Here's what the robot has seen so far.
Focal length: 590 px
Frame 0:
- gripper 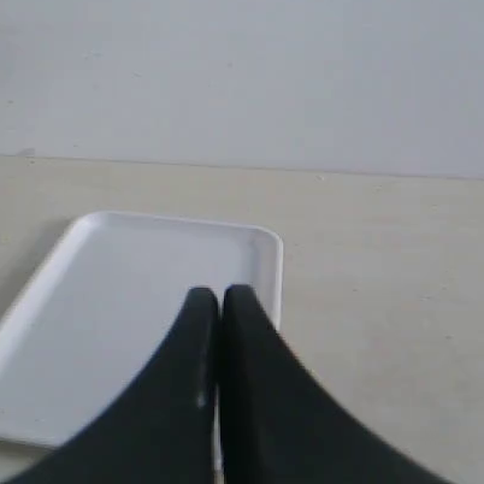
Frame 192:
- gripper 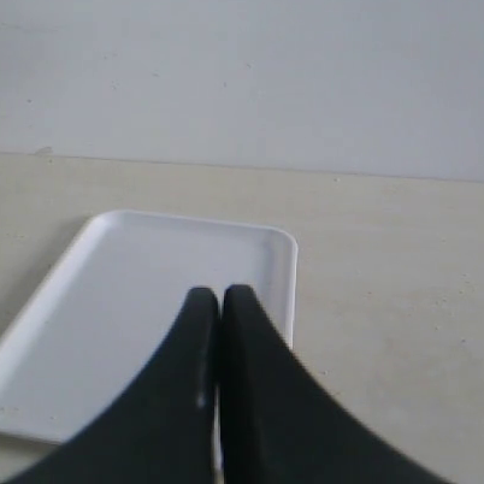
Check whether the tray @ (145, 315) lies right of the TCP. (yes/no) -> No.
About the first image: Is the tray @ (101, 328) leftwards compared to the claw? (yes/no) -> Yes.
